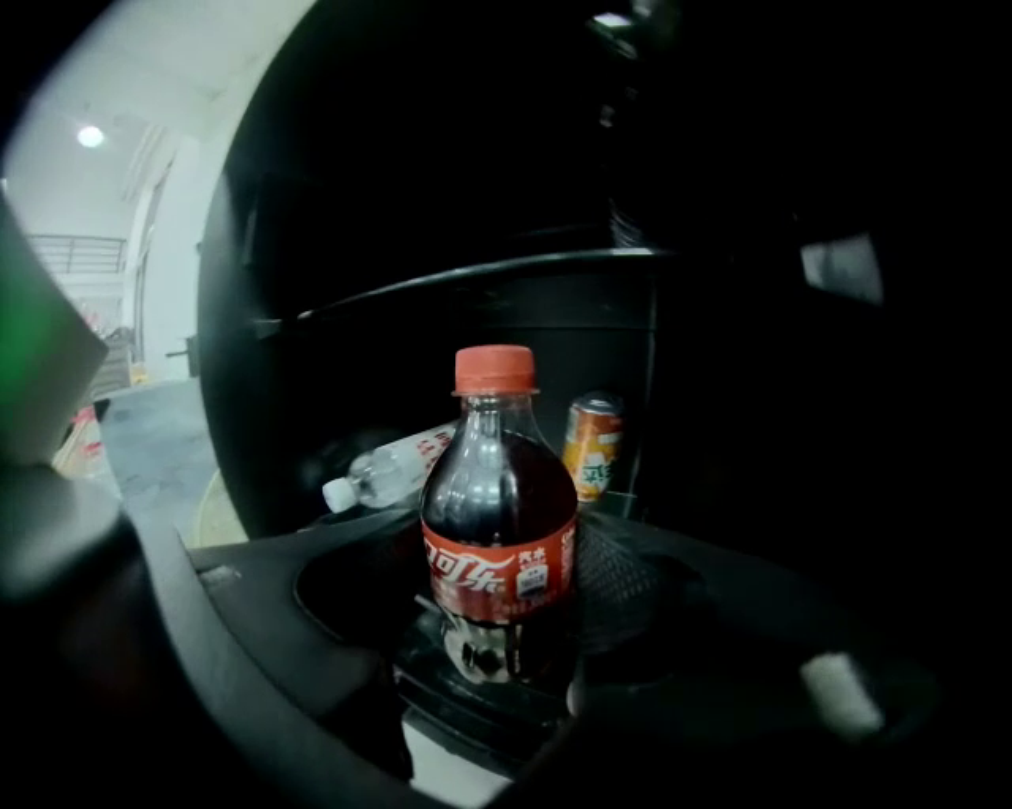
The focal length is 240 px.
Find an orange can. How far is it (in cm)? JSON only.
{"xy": [593, 447], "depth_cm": 24.2}
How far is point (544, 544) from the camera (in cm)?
6.7
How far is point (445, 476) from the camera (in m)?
0.079
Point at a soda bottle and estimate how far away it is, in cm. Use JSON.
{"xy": [498, 523], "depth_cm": 6.6}
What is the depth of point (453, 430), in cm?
32.8
